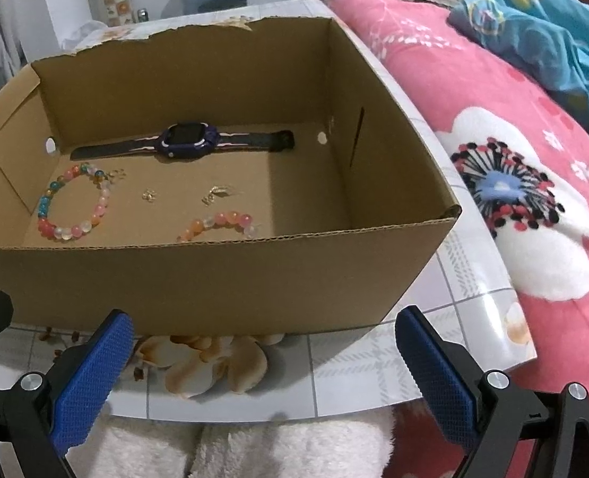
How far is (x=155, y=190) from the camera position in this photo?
256mm

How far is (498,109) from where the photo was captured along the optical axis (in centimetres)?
30.9

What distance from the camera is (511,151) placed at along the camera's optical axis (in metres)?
0.26

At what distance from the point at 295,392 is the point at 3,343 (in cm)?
22.1

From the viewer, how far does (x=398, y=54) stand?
39.7 centimetres

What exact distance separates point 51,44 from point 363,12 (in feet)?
5.72

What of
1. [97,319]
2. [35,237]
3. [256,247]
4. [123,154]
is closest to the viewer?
[256,247]

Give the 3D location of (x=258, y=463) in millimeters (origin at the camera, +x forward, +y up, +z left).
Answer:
(156, -130, 17)

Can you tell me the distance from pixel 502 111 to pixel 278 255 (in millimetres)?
357

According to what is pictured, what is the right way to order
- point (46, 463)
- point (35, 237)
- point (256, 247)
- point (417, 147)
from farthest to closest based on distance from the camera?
point (35, 237) > point (417, 147) > point (256, 247) > point (46, 463)

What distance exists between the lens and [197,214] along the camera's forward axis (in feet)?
0.80

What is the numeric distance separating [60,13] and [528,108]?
208.0 centimetres

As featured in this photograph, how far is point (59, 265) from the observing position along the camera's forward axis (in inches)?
4.13

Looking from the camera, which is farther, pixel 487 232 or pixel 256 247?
pixel 487 232

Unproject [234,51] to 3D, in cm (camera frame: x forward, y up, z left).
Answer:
(24.5, 16.1, 4.9)

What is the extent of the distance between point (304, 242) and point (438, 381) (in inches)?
2.34

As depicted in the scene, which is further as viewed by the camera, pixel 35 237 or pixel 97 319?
pixel 35 237

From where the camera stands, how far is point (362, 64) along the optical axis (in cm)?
17.9

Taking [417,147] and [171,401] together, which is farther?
[171,401]

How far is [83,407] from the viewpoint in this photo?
6.2cm

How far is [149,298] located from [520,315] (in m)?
0.23

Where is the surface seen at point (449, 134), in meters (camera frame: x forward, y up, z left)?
(0.299, 0.105, -0.161)

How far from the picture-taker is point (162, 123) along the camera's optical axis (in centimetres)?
29.2
